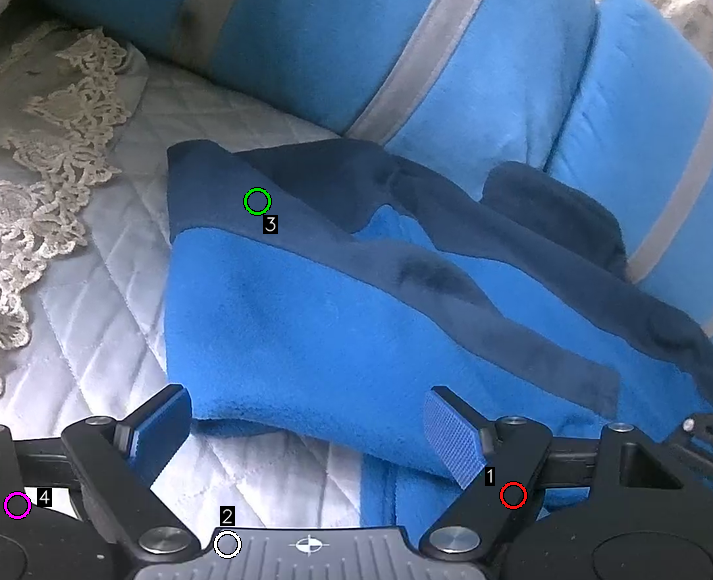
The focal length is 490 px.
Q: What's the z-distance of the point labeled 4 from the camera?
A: 5.8 centimeters
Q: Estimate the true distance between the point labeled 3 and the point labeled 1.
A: 22.7 centimeters
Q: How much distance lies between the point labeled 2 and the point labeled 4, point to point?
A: 3.5 centimeters
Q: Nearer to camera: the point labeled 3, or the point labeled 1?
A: The point labeled 1
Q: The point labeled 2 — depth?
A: 5.9 centimeters
